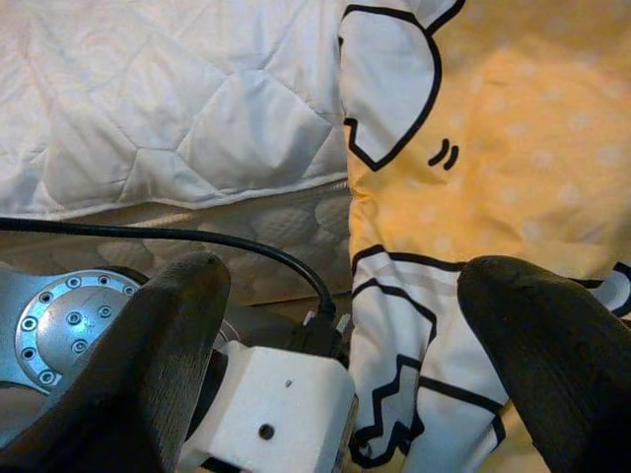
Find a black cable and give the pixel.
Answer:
(198, 236)

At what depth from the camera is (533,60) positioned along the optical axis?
23.8 cm

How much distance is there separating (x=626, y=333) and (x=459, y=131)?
0.22m

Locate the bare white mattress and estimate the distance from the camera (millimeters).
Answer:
[167, 98], 357 millimeters

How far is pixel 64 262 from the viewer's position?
1.685 feet

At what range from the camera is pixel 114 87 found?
38.6cm

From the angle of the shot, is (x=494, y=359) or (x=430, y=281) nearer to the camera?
(x=494, y=359)

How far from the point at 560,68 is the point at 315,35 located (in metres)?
0.18

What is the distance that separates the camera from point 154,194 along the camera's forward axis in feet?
1.25

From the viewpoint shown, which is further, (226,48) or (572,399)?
(226,48)

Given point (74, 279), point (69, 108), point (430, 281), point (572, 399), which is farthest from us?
point (69, 108)

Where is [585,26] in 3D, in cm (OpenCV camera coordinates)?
(15.3, -11.7, 22.5)

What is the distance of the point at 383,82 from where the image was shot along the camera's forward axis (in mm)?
284

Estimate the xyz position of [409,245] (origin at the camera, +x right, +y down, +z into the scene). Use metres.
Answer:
(0.060, 0.008, 0.255)

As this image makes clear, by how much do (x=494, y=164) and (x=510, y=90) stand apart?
5.0cm

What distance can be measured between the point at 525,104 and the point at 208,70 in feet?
0.84

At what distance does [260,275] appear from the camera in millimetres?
493

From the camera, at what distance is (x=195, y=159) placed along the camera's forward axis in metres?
0.35

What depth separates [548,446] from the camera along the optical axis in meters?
0.07
